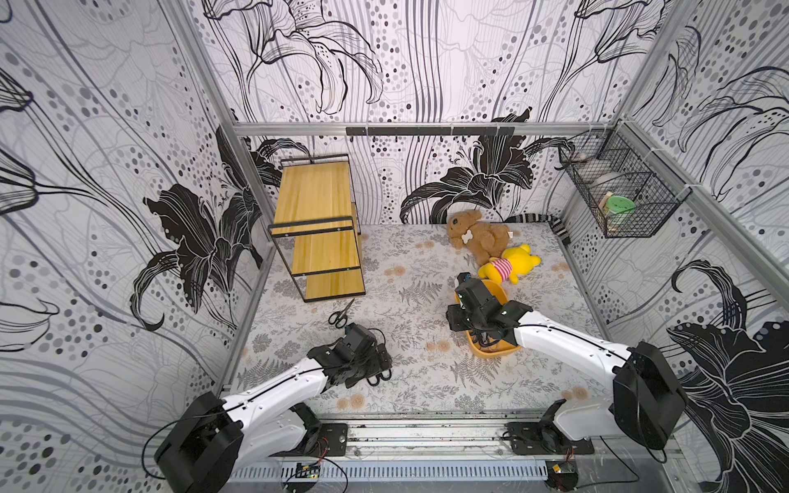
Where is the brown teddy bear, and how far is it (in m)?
(485, 242), 1.034 m
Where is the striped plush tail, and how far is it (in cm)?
(558, 227), 123.3 cm
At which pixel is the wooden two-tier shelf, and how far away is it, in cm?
(319, 243), 94.9 cm
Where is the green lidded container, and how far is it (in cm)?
(617, 204), 80.9 cm
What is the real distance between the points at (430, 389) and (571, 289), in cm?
60.4
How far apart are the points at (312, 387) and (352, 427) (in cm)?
31.1
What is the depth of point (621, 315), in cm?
93.8
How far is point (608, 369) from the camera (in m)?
0.445
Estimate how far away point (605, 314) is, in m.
1.014
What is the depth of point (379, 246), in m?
1.170
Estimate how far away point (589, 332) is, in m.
0.934
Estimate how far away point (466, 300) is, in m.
0.671
